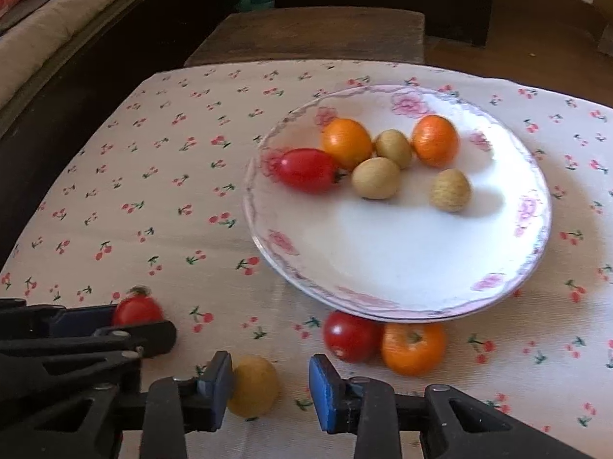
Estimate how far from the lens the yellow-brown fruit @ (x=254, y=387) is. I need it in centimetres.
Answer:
16.4 cm.
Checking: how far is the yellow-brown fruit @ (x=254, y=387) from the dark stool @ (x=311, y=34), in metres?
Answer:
0.387 m.
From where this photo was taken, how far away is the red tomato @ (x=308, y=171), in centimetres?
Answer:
21.6 cm.
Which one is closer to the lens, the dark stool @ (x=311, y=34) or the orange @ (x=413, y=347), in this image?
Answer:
The orange.
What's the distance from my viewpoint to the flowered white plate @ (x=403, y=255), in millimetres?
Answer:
199 mm.
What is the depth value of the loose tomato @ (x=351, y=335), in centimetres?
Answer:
17.0 cm.
